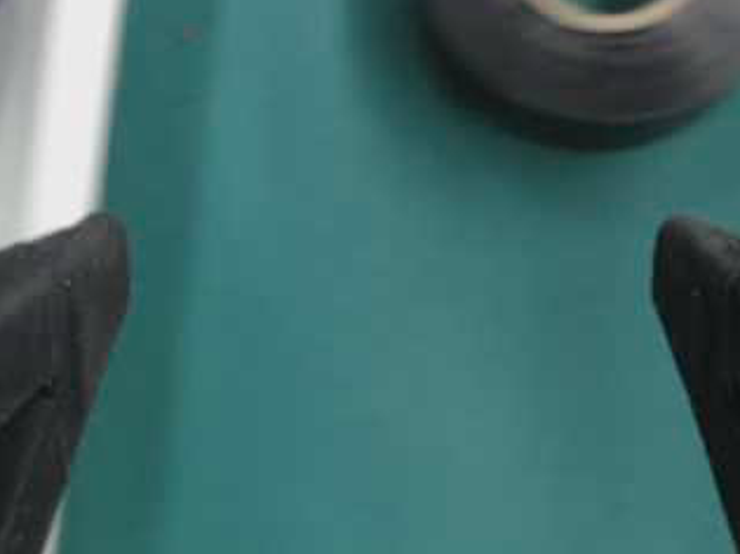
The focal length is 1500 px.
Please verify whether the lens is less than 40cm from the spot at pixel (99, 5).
yes

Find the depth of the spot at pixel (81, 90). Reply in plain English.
The distance from the camera to the spot at pixel (81, 90) is 23.7cm.

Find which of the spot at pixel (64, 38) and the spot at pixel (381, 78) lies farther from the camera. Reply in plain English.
Between the spot at pixel (64, 38) and the spot at pixel (381, 78), the one lying at greater depth is the spot at pixel (381, 78).

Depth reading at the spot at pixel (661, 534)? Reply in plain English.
The spot at pixel (661, 534) has a depth from the camera of 26.2cm.

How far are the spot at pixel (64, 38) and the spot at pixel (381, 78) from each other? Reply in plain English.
The distance from the spot at pixel (64, 38) to the spot at pixel (381, 78) is 6.5cm.

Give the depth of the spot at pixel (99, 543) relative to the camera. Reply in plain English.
Looking through the camera, the spot at pixel (99, 543) is about 25.8cm away.

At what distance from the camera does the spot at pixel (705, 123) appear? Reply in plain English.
The range from the camera to the spot at pixel (705, 123) is 27.8cm.

